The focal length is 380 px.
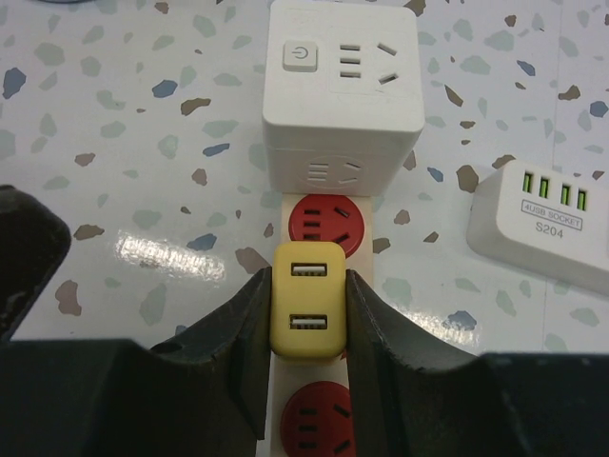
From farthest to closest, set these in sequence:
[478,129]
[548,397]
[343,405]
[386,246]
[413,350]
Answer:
[478,129], [386,246], [343,405], [413,350], [548,397]

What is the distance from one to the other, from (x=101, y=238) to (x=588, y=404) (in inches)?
8.61

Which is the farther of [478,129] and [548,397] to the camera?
[478,129]

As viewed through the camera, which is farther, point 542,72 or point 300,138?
point 542,72

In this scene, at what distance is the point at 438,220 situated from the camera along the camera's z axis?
222 mm

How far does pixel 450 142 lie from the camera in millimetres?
239

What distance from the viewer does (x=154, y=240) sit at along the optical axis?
203 mm

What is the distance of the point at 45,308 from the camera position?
188 millimetres

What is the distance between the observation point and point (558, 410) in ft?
0.098

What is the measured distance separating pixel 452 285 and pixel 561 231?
0.062 m

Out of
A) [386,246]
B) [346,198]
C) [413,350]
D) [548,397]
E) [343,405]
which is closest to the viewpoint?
[548,397]

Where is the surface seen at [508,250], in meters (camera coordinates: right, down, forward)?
(0.107, 0.009, 0.202)

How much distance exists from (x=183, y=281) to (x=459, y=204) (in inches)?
6.53

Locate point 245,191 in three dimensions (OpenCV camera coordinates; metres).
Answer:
(-0.039, -0.024, 0.216)

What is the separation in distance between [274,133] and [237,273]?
3.63 inches

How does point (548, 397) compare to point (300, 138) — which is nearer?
point (548, 397)

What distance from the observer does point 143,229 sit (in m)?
0.204

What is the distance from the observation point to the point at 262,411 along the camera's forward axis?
0.385 feet

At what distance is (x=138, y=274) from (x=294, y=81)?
0.131 m

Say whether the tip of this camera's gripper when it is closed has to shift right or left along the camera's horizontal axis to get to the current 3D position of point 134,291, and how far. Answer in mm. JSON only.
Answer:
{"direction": "left", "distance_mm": 91}

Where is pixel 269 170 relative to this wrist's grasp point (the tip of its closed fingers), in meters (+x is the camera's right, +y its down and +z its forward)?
(-0.017, -0.046, 0.016)

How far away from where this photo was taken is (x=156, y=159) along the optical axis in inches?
8.54

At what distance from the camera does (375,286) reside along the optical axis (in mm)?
207

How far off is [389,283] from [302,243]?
0.288 ft

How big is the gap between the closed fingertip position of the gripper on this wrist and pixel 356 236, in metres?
0.042

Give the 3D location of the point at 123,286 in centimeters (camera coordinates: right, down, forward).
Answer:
(-9.9, 2.7, 19.5)

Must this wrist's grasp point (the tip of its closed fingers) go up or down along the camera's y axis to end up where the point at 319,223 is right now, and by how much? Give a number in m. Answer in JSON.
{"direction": "up", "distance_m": 0.023}
